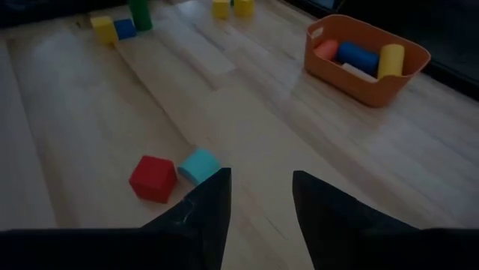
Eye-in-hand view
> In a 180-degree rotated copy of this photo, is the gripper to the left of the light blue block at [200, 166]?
yes
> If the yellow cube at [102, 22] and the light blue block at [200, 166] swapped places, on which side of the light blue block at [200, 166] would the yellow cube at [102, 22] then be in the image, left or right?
right
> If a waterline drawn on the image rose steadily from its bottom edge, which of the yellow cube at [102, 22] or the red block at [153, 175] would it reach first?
the red block
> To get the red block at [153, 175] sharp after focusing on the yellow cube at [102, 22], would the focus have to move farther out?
no
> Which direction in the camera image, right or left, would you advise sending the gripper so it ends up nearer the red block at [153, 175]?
left
